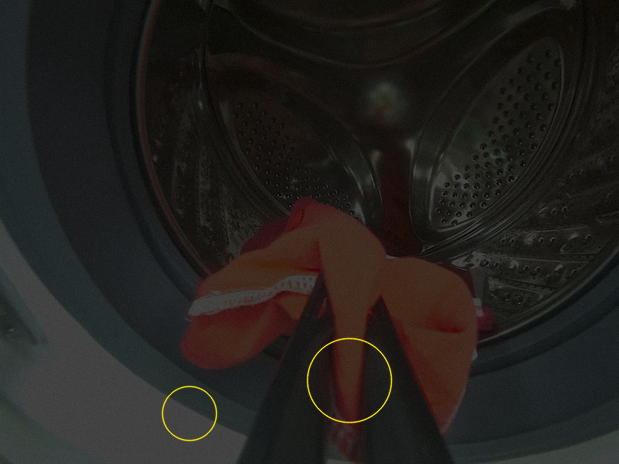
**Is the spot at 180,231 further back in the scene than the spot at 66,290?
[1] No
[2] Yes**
[2]

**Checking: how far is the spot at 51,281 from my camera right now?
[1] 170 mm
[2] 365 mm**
[1]

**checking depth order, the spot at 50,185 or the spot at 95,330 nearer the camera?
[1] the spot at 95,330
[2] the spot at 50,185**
[2]

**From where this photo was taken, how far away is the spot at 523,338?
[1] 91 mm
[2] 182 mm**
[2]

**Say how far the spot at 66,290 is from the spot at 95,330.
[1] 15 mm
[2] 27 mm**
[2]

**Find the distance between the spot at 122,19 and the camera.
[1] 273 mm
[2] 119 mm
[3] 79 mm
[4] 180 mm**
[4]

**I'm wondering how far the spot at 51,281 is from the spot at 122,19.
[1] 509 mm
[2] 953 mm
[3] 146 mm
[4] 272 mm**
[3]

